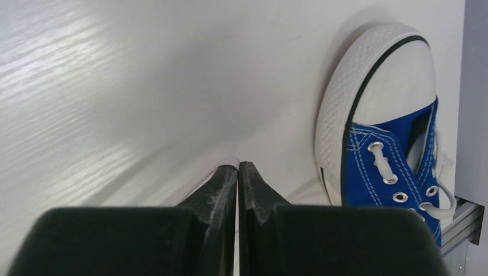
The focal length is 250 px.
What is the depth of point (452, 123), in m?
0.267
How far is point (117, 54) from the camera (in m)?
0.128
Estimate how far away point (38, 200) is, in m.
0.138
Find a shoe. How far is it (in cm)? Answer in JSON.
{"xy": [380, 159], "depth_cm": 17.3}
